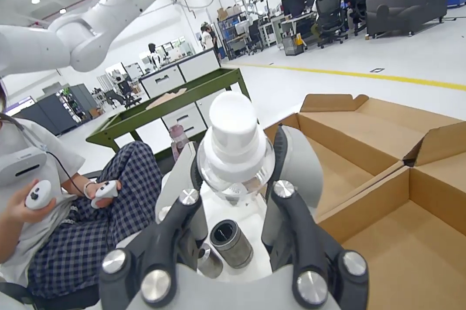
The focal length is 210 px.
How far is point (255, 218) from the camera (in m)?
0.426
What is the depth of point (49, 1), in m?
4.976
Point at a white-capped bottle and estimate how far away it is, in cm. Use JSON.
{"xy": [233, 127], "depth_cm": 8.1}
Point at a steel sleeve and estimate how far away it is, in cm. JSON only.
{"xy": [233, 242], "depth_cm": 32.0}
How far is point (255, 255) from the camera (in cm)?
36.0
